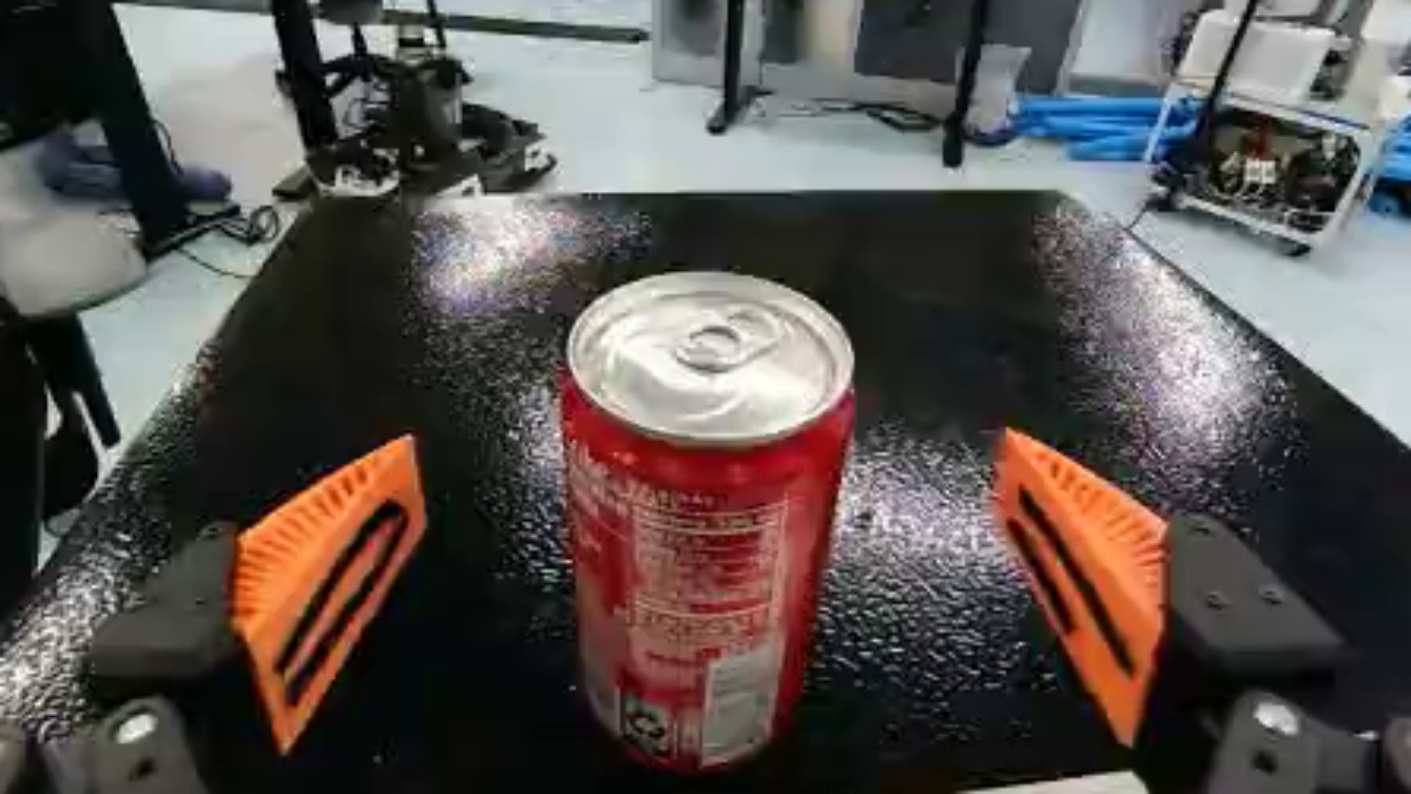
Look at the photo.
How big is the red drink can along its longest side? The real-world length of the red drink can comes to approximately 11.4 cm.
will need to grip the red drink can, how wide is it The red drink can has a width of 5.4 cm.
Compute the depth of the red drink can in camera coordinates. The red drink can sits 14.3 cm from the camera.
